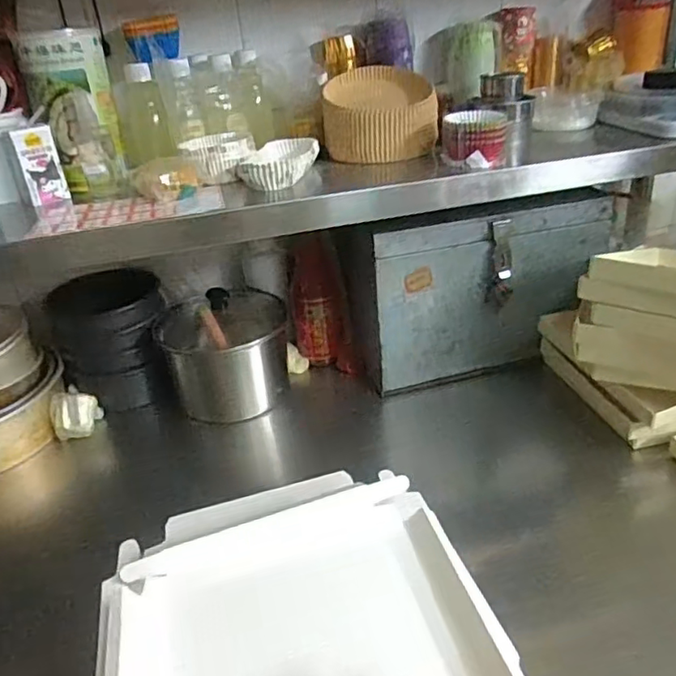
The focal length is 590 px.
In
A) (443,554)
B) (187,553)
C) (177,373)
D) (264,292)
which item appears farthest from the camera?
(264,292)

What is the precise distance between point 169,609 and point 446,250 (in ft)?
1.713

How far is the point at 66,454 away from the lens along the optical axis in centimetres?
82.7

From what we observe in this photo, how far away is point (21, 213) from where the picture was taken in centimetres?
73.4

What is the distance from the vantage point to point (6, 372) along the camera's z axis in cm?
81.2

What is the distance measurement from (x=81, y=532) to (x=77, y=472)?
0.130m

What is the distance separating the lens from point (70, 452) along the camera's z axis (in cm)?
82.8

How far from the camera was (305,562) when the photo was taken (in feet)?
1.961

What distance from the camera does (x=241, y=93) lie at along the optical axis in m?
0.811

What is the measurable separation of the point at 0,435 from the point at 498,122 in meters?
0.743

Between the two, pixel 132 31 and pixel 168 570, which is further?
pixel 132 31

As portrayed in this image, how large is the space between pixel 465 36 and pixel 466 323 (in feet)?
1.341

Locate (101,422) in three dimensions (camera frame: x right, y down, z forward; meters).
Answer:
(-0.344, 0.123, 0.855)

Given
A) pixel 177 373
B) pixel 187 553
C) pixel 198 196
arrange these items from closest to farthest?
pixel 187 553
pixel 198 196
pixel 177 373

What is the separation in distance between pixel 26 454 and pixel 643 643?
75.0 cm

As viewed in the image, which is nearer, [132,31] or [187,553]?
[187,553]

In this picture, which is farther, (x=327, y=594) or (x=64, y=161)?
(x=64, y=161)

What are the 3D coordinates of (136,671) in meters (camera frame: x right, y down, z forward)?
(-0.168, 0.279, 0.492)

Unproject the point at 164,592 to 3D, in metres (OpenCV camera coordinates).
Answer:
(-0.164, 0.242, 0.558)

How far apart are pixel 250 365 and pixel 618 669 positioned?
56.4cm

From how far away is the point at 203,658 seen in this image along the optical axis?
0.513 metres

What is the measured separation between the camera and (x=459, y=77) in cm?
86.8

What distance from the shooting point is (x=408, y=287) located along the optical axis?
0.779 meters
